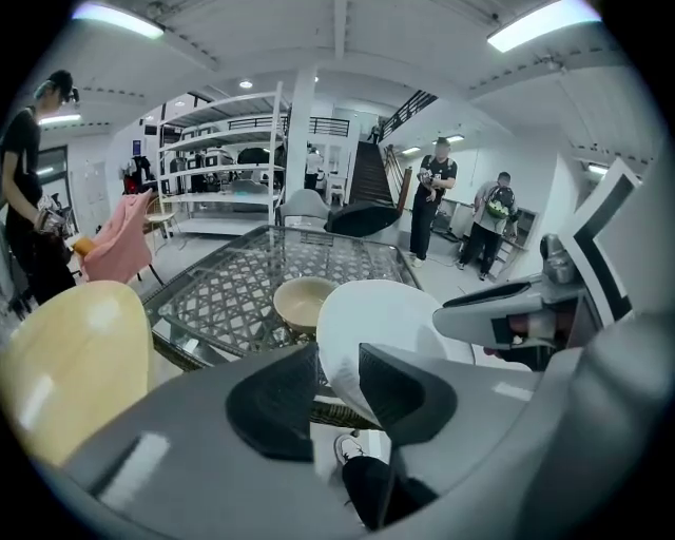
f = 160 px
**How far is the point at <258, 192> to the point at <190, 235> in cm?**
About 134cm, straight-line.

**How far is the point at <274, 244> to the point at <299, 146> in cm?**
About 202cm, straight-line.

**How far is the point at <267, 136> to the point at <224, 332> in cm?**
About 221cm, straight-line.

**does the point at <335, 257> sit closer to the lens than the point at <258, 192> does**
Yes

**How far does the point at <224, 332> lie from the point of view of this shot in cm?**
I'd say 23cm.

**Nearer to camera: the point at <274, 244>, or the point at <190, 235>?**
the point at <274, 244>

